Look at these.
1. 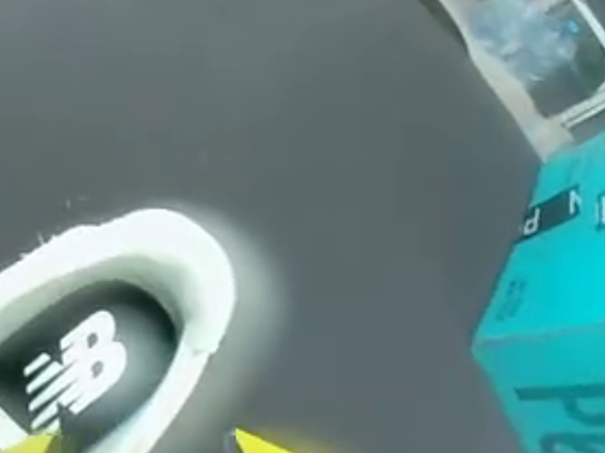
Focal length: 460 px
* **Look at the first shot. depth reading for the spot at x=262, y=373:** 9.9 inches.
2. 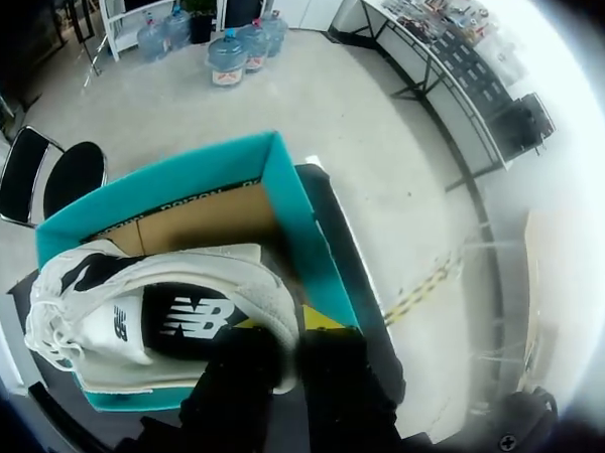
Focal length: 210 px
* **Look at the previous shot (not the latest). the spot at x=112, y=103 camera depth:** 9.9 inches.
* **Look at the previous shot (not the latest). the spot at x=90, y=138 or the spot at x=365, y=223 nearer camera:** The spot at x=90, y=138.
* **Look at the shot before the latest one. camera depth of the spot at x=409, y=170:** 14.2 inches.
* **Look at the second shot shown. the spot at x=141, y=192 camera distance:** 9.1 inches.
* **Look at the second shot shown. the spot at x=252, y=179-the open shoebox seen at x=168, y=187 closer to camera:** The open shoebox seen at x=168, y=187.
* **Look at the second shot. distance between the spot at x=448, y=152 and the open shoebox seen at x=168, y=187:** 104.2 inches.
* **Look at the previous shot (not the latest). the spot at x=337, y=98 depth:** 13.5 inches.
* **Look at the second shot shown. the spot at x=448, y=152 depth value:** 76.2 inches.
